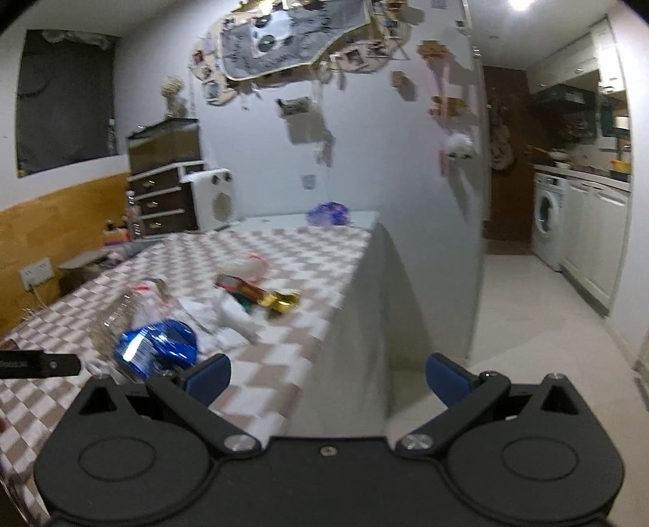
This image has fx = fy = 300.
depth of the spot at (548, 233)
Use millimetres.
2240mm

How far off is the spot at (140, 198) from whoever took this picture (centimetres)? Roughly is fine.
110cm

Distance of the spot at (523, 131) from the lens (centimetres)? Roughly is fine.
243cm

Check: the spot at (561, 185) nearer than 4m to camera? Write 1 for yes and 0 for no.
1

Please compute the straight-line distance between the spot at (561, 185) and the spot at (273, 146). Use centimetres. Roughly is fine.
233cm

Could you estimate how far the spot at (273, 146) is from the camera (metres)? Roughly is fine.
1.13m

